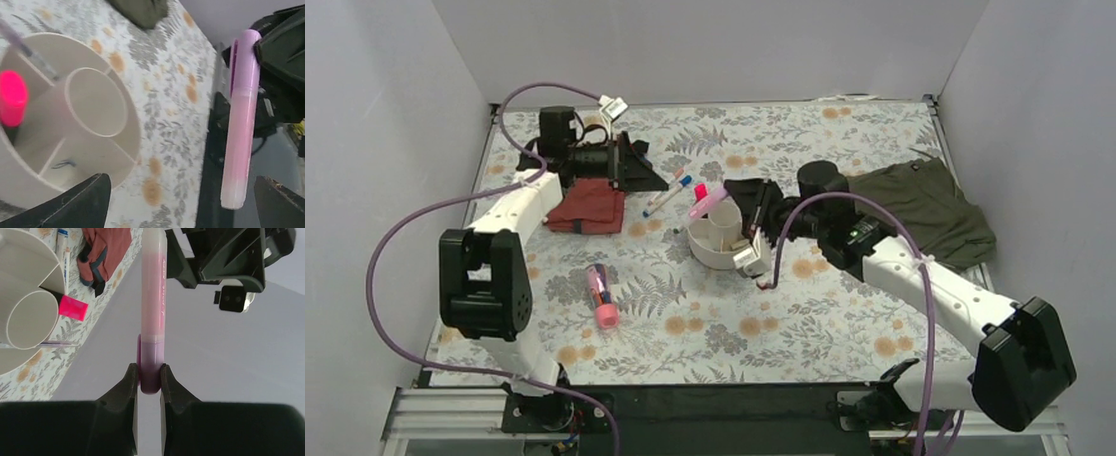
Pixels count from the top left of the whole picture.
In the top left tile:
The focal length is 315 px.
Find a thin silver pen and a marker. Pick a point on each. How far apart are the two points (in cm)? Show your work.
Thin silver pen: at (24, 46), depth: about 24.2 cm
Marker: at (238, 120), depth: about 20.2 cm
Gap across the image: about 17.0 cm
Depth gap = 24.2 - 20.2 = 4.0 cm
Straight-line distance = sqrt(gap across the image^2 + depth gap^2) = sqrt(17.0^2 + 4.0^2) = 17.5 cm
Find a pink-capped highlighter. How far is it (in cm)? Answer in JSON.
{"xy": [10, 96], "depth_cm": 19.2}
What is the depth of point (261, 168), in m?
0.818
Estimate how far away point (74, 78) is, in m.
0.252
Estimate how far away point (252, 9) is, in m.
0.771
